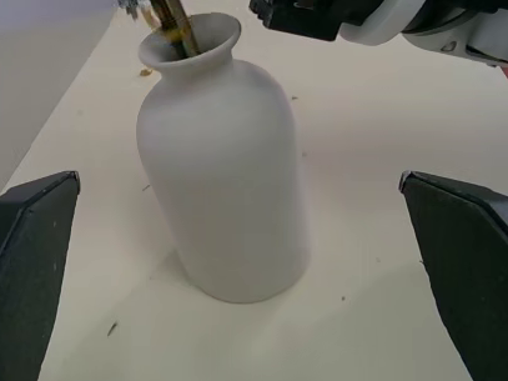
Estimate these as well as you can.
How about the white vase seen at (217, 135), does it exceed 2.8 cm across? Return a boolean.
True
